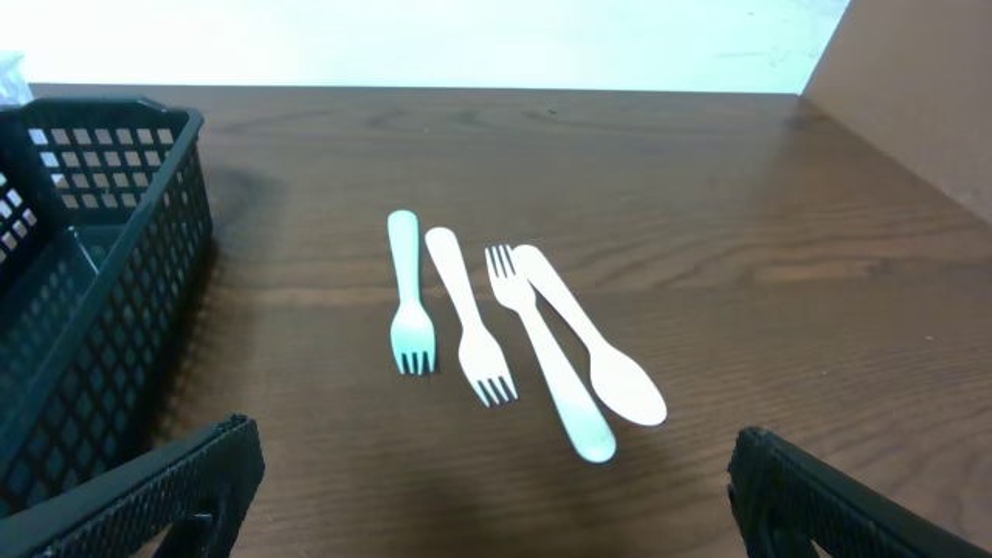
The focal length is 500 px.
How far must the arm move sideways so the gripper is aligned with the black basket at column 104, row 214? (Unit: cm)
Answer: Lining my fingers up with the black basket at column 104, row 214 takes a sideways move of 27.0 cm to the left.
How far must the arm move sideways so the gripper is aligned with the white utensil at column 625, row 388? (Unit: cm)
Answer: Lining my fingers up with the white utensil at column 625, row 388 takes a sideways move of 7.5 cm to the right.
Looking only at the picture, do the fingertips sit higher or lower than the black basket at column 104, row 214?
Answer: In the picture, the fingertips appear lower than the black basket at column 104, row 214.
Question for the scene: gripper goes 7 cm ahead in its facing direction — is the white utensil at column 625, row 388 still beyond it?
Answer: yep
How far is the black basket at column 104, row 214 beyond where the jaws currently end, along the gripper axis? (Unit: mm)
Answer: The along-axis distance from the fingertips to the black basket at column 104, row 214 works out to 258 mm.
